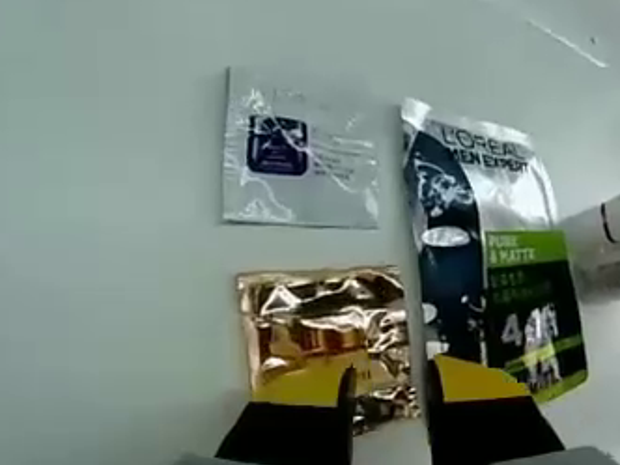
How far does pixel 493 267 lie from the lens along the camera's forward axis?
0.170 m

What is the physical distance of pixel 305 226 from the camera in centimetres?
14.5

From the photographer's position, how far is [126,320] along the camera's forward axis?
114mm

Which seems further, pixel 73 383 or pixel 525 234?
pixel 525 234

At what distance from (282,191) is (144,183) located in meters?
0.050

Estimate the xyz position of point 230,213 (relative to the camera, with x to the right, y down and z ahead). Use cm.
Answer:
(-2.7, -0.6, 13.4)

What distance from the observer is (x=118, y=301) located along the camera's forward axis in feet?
0.374

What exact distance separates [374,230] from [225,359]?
0.076m

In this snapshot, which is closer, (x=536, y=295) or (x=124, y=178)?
(x=124, y=178)

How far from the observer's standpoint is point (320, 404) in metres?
0.090

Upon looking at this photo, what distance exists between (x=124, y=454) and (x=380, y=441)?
0.093 m

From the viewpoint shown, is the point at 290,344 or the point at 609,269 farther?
the point at 609,269

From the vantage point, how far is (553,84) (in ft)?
0.831

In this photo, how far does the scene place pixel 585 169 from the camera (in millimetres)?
243

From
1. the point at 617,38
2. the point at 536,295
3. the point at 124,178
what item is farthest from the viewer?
the point at 617,38

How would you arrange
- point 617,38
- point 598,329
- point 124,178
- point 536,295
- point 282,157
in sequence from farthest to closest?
point 617,38, point 598,329, point 536,295, point 282,157, point 124,178

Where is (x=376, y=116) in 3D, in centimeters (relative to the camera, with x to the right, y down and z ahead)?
(2.9, -5.2, 16.9)

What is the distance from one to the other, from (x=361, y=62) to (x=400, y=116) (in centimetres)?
3.2

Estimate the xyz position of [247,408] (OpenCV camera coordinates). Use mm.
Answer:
(-17, 43, 89)

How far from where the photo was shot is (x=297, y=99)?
154 mm

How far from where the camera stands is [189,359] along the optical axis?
4.68 inches

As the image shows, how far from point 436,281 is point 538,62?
0.220 meters

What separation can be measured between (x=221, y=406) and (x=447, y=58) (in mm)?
207
